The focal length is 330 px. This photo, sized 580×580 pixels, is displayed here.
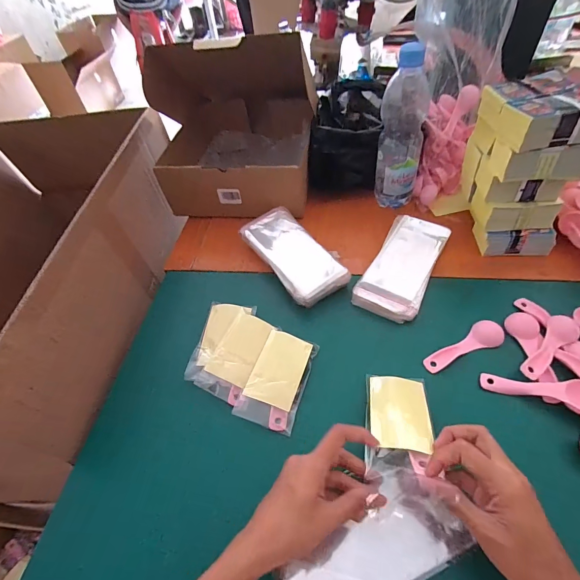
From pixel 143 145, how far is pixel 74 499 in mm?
531

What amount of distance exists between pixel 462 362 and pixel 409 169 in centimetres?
30.3

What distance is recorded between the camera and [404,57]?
0.425 m

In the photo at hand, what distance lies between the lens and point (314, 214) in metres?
0.600

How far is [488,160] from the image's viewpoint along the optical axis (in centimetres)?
46.7

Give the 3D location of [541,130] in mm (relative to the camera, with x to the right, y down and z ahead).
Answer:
(293, -186, 385)

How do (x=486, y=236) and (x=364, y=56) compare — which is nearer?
(x=486, y=236)

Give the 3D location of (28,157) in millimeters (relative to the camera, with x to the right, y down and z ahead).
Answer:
(-572, -290, 722)

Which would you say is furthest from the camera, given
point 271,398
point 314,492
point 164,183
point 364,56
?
point 364,56

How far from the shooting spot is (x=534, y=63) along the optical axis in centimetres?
93.7

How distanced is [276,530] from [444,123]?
62.0 cm

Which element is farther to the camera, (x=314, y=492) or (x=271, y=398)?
(x=271, y=398)

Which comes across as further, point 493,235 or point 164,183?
point 164,183

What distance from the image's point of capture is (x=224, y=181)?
1.840ft

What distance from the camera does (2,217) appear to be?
2.307 feet

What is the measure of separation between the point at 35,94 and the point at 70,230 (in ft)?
7.403

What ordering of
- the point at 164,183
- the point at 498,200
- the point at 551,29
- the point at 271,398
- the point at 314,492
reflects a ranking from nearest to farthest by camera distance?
the point at 314,492 → the point at 271,398 → the point at 498,200 → the point at 164,183 → the point at 551,29

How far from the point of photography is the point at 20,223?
0.744 meters

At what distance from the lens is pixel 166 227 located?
25.12 inches

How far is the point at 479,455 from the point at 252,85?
69.5 cm

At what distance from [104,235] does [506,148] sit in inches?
21.50

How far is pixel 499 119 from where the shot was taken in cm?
43.3

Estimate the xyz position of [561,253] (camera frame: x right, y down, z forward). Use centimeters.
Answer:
(39.7, -5.4, 48.2)
